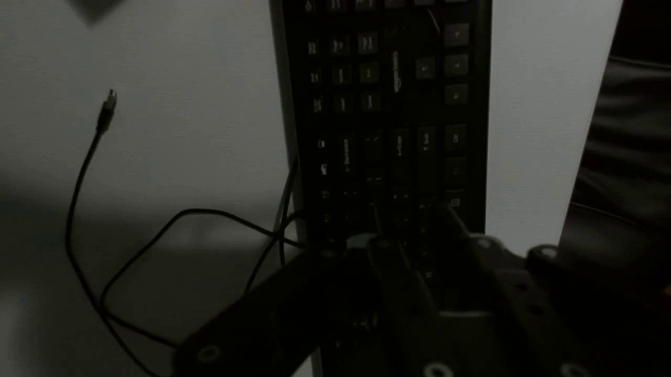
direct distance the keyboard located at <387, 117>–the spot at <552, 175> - 13.2 cm
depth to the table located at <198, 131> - 32.1 cm
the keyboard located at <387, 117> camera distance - 27.4 cm
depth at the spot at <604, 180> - 54.1 cm
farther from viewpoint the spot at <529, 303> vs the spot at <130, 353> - the spot at <130, 353>
